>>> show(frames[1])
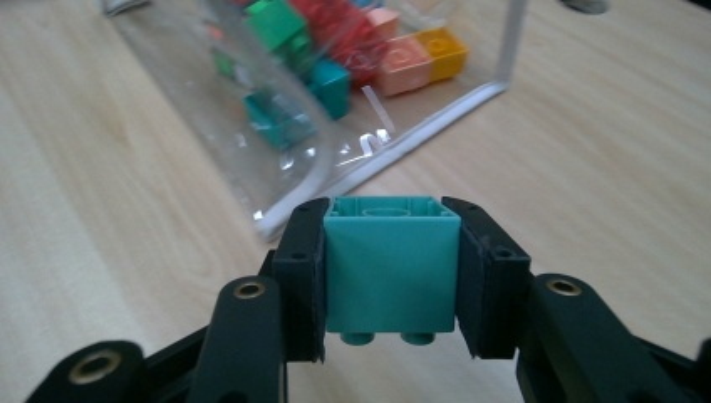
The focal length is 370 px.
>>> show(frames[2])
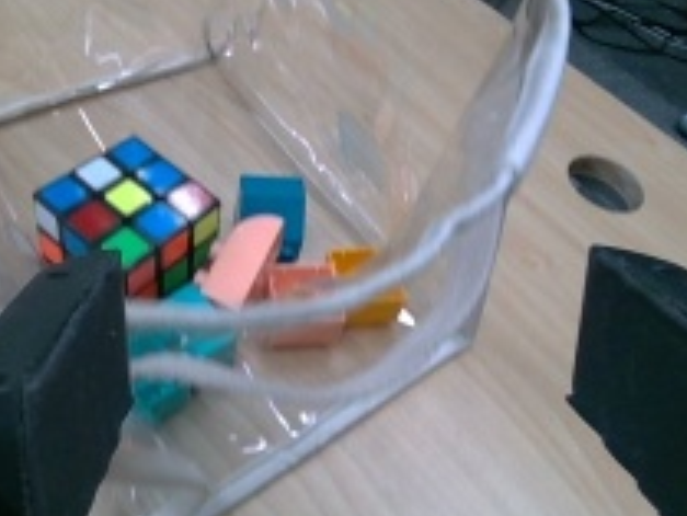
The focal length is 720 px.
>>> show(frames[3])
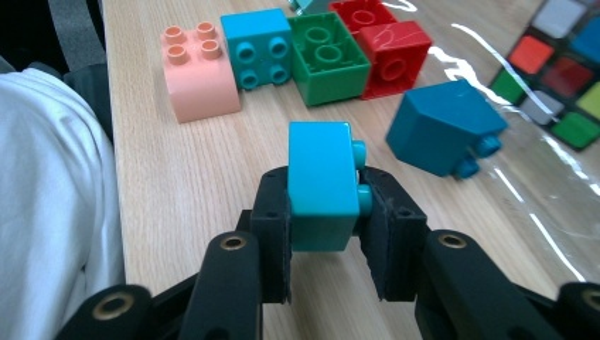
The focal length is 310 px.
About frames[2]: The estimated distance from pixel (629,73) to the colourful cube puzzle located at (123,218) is 180.0 centimetres.
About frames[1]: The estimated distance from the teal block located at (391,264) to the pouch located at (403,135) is 15.6 centimetres.
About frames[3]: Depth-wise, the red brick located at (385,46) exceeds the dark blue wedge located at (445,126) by 2.3 centimetres.
